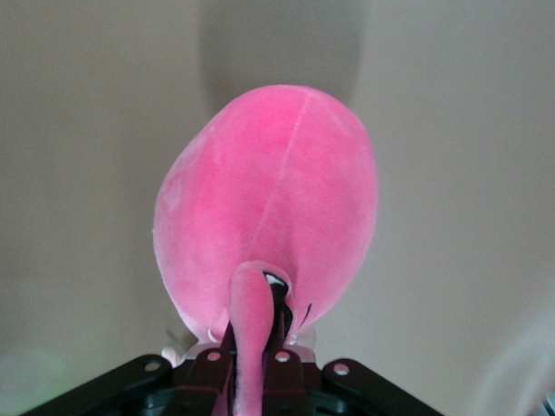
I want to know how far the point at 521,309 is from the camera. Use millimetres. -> 433 mm
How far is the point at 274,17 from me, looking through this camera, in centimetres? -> 33.1 cm
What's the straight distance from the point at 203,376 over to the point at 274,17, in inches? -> 12.7 in
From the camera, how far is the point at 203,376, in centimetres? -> 10.7 cm
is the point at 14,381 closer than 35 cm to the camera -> No
